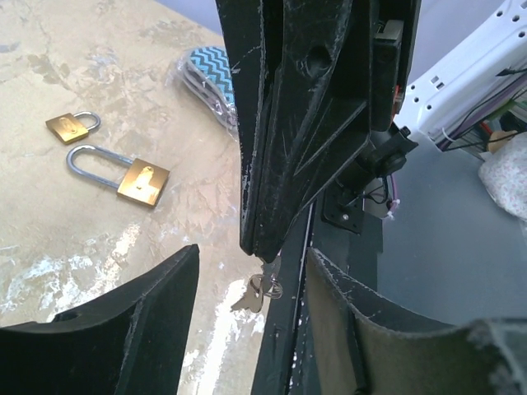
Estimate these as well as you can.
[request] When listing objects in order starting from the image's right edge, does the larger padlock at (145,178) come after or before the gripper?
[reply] After.
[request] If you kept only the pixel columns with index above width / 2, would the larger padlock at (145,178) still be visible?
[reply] No.
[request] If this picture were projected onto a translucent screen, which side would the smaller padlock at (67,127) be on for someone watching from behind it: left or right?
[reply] Right.
